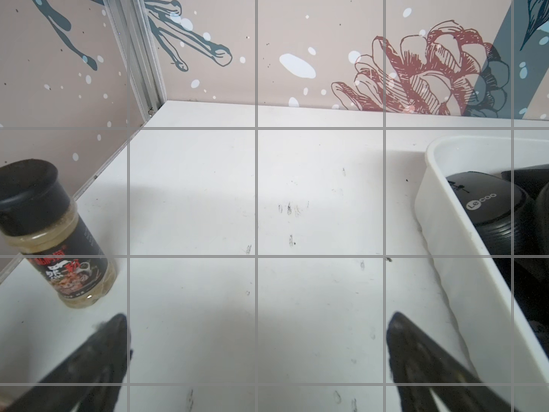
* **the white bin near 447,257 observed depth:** 184 mm.
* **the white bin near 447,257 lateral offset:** 137 mm to the right.
